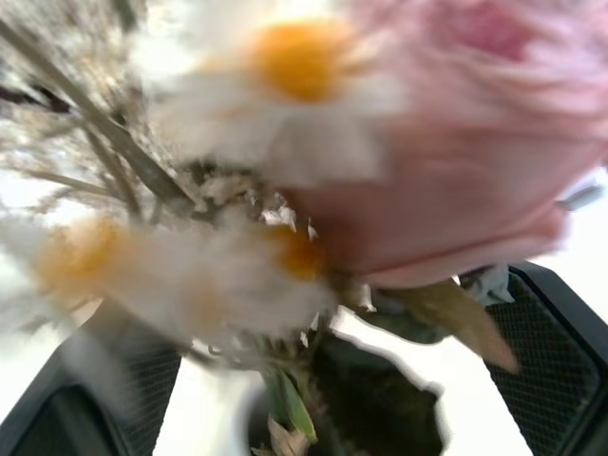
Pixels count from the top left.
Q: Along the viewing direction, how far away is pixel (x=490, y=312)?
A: about 80 mm
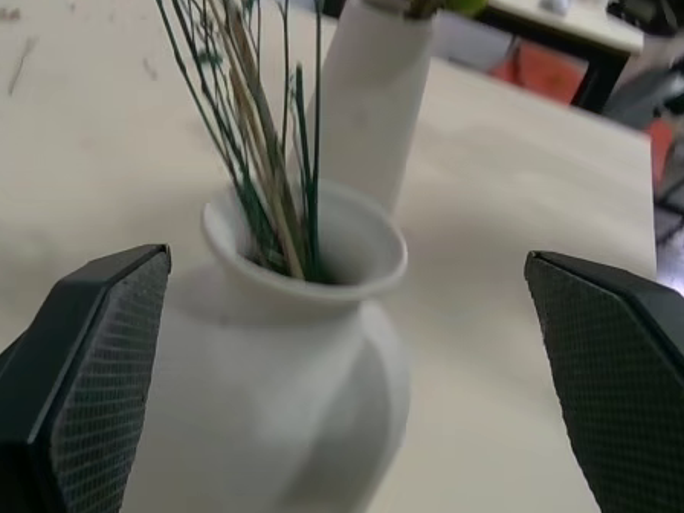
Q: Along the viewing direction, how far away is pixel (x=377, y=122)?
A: about 333 mm
